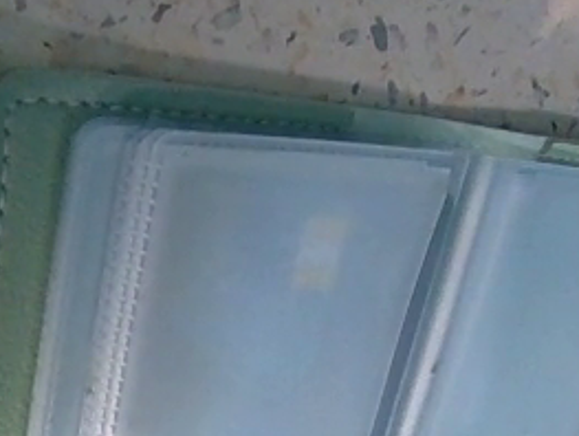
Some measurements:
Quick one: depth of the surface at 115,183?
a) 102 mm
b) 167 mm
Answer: a)
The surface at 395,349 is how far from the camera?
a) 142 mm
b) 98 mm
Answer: a)
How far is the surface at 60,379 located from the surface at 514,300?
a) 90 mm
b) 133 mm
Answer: a)
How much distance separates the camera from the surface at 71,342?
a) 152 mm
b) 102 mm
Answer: b)
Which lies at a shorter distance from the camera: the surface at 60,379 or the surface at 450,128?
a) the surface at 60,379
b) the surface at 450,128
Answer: a)
